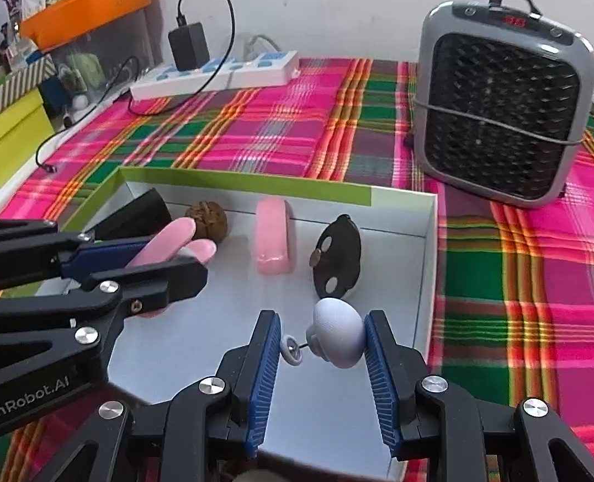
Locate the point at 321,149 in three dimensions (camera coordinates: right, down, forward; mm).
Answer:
(20, -77, 280)

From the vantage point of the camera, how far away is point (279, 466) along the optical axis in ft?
0.414

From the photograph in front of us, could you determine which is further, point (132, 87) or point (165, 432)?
point (132, 87)

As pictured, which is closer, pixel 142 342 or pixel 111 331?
pixel 111 331

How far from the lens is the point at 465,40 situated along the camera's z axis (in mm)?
150

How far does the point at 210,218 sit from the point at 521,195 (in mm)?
204

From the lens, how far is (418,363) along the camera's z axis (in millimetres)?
87

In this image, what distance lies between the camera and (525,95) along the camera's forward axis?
0.486 feet

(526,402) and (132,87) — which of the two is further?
(132,87)

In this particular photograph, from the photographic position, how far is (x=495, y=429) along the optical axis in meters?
0.061

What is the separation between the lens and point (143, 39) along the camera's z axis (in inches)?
20.90

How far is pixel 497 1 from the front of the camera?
0.162 meters

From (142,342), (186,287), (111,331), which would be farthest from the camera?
(142,342)

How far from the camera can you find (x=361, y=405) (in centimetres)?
13.9

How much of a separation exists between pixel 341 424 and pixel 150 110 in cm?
43.7

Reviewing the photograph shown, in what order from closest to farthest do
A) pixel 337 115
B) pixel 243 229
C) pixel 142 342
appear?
pixel 142 342 → pixel 243 229 → pixel 337 115

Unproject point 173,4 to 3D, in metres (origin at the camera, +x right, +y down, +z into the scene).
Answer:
(-0.245, -0.449, 0.504)

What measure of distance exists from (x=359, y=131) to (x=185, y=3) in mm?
481

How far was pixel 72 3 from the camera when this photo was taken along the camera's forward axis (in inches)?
13.69

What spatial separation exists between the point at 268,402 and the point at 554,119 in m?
0.202

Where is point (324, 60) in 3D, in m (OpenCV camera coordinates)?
(0.038, -0.263, 0.446)

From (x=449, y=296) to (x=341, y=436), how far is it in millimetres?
94

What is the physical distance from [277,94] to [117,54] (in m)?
0.372
